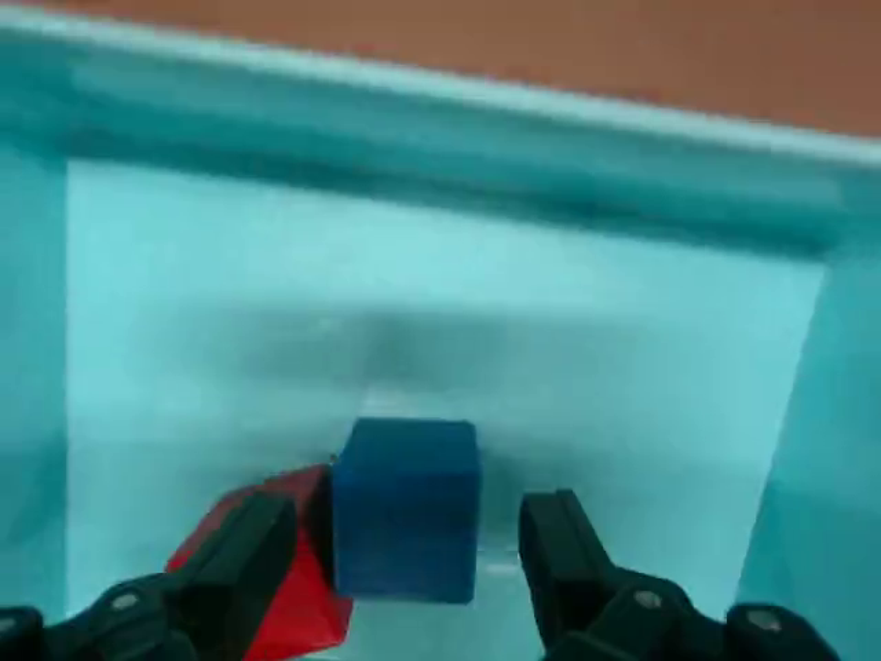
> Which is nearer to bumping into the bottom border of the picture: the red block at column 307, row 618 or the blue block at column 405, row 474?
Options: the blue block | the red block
the red block
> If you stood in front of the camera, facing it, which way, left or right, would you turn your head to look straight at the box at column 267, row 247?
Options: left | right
right
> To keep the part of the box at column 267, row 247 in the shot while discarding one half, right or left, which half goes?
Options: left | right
right
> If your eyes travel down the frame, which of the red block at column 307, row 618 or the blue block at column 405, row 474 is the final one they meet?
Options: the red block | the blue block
the red block
